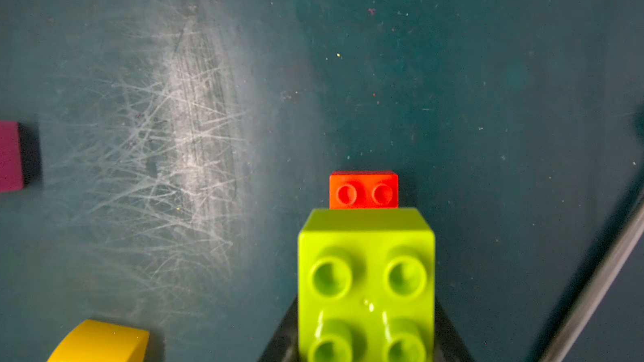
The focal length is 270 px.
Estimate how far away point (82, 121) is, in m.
0.137
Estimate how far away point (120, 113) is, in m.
0.138
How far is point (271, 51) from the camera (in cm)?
14.3
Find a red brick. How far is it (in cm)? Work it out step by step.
Pixel: (363, 190)
Edge pixels: (329, 190), (398, 190)
Apparent size = 398 - 329 = 69 px
True size ~ 3.2 cm
Depth = focal length * true size / apparent size = 270 * 3.2 / 69 = 12.5 cm
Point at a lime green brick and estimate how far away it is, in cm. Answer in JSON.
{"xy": [365, 292], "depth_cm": 6.6}
